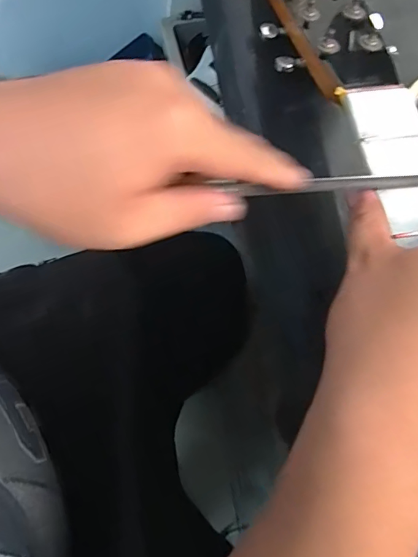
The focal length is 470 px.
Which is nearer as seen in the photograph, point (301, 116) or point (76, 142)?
point (76, 142)

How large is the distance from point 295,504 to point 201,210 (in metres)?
0.138

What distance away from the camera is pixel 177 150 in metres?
0.197

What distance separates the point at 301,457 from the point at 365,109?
207 millimetres

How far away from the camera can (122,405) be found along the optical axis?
54.6 cm

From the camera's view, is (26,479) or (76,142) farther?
(26,479)

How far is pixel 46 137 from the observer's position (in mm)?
189

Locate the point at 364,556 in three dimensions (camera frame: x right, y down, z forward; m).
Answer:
(0.063, 0.110, 0.207)

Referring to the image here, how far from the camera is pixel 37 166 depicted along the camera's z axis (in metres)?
0.191

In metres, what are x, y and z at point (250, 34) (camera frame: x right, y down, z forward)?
(0.033, -0.199, 0.360)

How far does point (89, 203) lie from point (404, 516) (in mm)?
186

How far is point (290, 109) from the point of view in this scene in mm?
359

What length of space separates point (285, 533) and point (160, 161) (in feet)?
0.557

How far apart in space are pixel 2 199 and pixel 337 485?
184 mm

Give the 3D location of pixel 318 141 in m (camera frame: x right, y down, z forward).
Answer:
(0.087, -0.111, 0.365)

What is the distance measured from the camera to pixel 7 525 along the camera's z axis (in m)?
0.319

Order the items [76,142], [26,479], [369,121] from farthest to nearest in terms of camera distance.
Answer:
[26,479]
[369,121]
[76,142]

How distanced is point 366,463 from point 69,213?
161mm

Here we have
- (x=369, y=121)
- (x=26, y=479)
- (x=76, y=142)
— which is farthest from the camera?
(x=26, y=479)

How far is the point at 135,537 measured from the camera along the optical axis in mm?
498

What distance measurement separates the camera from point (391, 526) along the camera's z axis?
0.209 m

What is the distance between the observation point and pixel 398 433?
0.202 metres
